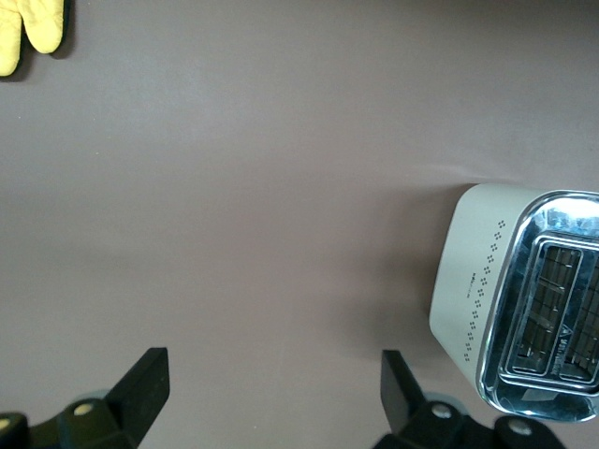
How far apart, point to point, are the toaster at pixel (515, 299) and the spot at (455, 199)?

Somewhere around 7.7 inches.

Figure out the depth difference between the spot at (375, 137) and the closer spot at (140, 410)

15.3 inches behind.

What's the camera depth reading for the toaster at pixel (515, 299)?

The camera is 14.4 inches from the toaster at pixel (515, 299).

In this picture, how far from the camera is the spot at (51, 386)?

The spot at (51, 386) sits about 22.7 inches away.

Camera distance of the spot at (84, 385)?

Around 22.6 inches.

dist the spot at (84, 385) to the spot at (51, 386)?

Around 2.1 inches.

